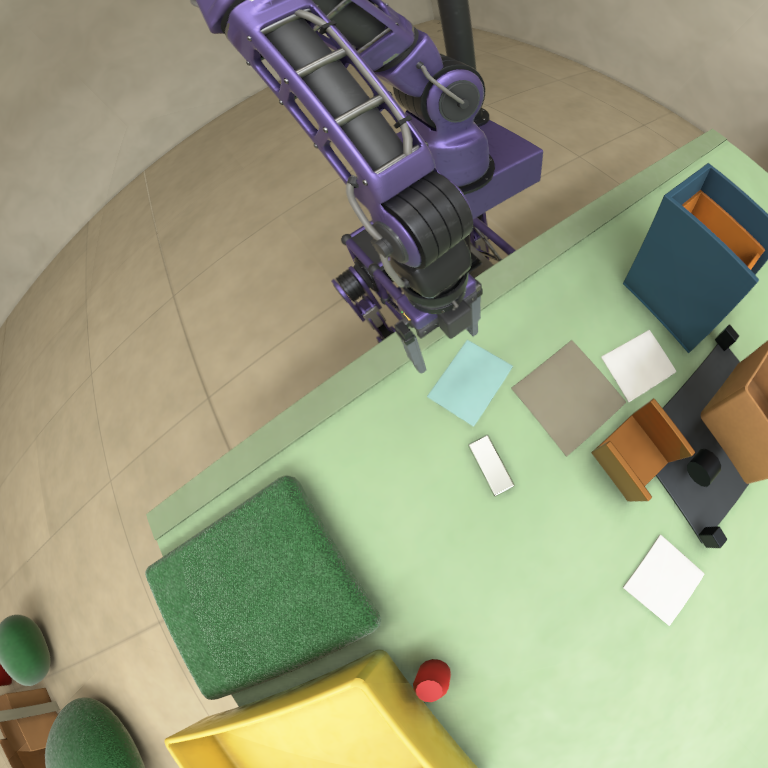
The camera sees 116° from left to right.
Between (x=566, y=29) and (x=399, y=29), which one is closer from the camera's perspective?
(x=399, y=29)

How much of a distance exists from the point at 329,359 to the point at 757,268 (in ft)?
4.838

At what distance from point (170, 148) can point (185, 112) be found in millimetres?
405

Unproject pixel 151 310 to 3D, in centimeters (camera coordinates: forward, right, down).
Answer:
(200.8, -142.7, -45.1)

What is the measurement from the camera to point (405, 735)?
32.3 centimetres

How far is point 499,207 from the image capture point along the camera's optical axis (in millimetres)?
1694

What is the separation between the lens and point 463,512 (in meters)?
0.532

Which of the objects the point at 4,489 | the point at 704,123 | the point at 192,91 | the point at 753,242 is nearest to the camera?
the point at 753,242

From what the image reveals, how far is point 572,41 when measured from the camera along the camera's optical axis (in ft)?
6.570

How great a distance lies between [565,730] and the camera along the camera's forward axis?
1.191ft

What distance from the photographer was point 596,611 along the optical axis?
430 mm

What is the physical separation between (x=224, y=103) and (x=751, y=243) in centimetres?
416.8

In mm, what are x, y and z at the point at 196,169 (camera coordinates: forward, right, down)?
(2542, -1553, -1777)

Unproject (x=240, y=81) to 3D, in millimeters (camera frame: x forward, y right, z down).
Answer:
(2729, -1413, -2979)

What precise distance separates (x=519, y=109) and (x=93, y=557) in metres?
3.791

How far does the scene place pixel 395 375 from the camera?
2.075ft

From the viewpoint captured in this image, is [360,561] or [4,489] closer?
[360,561]

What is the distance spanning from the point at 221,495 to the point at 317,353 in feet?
3.427

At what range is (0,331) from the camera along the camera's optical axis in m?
2.794

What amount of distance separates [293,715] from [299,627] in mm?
189

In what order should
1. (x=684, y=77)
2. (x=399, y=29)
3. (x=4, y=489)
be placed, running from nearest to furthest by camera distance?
(x=399, y=29) → (x=684, y=77) → (x=4, y=489)

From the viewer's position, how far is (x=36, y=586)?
1.535 m

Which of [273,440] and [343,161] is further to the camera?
[343,161]
